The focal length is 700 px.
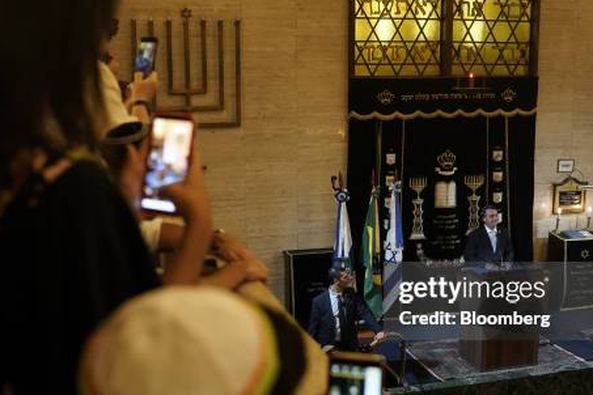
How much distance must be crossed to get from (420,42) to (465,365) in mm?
3454

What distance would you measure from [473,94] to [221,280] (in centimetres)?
675

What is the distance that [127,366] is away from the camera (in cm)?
71

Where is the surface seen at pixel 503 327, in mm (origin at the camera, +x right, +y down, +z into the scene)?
(1939, 1221, 6522)

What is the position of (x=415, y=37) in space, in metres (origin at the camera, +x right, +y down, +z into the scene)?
(1.29, -1.73, 7.59)

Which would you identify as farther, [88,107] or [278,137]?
[278,137]

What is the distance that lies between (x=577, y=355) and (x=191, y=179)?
6.05 m

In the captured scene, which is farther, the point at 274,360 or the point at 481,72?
the point at 481,72

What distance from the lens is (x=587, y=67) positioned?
816cm

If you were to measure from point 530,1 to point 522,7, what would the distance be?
11 centimetres

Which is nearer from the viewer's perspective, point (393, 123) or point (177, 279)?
point (177, 279)

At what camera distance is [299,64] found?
7332mm

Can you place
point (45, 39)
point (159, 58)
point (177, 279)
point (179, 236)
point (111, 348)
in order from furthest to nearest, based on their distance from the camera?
point (159, 58), point (179, 236), point (177, 279), point (45, 39), point (111, 348)

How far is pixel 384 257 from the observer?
24.3ft

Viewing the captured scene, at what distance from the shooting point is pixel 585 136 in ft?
27.1

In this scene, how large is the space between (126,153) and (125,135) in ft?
0.34

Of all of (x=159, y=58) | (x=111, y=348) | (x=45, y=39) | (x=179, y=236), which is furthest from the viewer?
(x=159, y=58)

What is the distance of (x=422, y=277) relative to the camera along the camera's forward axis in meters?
7.50

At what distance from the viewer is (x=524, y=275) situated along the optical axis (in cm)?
709

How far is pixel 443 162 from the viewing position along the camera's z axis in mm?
7680

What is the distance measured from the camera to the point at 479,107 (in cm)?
773

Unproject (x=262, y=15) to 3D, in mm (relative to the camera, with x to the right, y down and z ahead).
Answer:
(-343, -1846, 7154)

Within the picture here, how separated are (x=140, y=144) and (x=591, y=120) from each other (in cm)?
779
